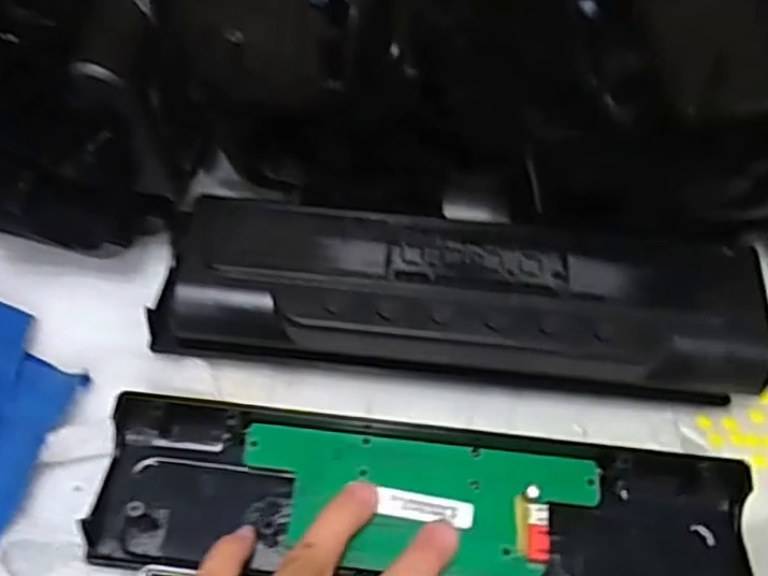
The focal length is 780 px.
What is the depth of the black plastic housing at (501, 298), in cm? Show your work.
Opposite edges: (170, 275), (767, 332)
Real size ≈ 26.0 cm
Size in the image = √((767 - 170)² + (332 - 275)²) = 600 px
Distance from the camera = focal length · real size / size in the image = 780 · 26.0 / 600 = 33.8 cm
